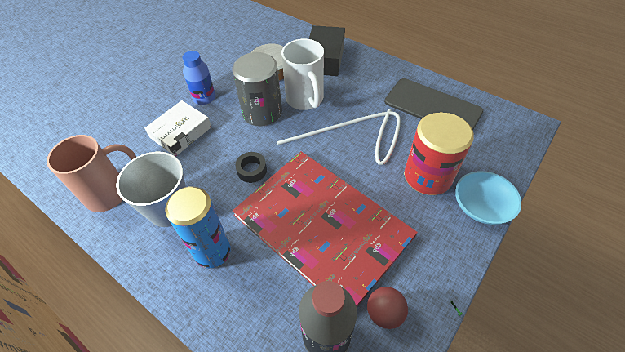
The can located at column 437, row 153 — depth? 522 mm.
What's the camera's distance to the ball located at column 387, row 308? 460 mm.
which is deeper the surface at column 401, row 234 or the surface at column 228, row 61 The surface at column 228, row 61.
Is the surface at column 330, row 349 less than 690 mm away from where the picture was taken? Yes.
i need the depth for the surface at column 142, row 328 1105 mm.
